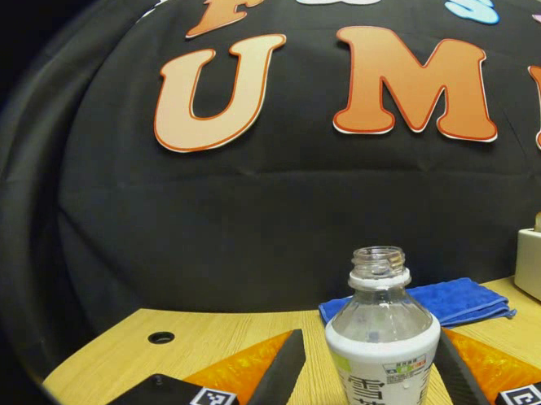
Operator: Point <434, 304> nearer to the lens than point <445, 106>?
A) No
B) Yes
Robot: B
Operator: Checking: how far is point <308, 313> from my camera right now?
A) 47cm
B) 32cm
C) 70cm
Robot: A
Operator: Seen from the camera, which is farther off, point <508, 350> or point <516, 133>?
A) point <516, 133>
B) point <508, 350>
Robot: A
Operator: Depth estimate for point <295, 263>, please.
A) 73cm
B) 49cm
C) 22cm
D) 32cm
Robot: B
